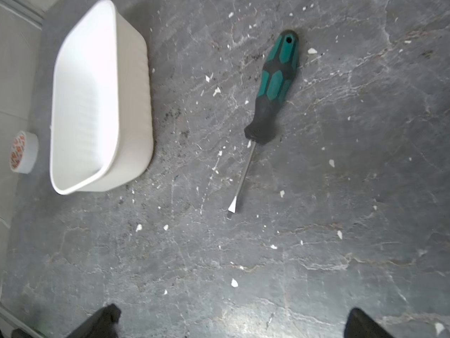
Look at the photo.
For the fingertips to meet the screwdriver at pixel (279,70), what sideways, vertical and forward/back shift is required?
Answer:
Right by 2 inches / up by 3 inches / forward by 7 inches.
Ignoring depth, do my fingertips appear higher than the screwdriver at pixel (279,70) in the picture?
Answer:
No.
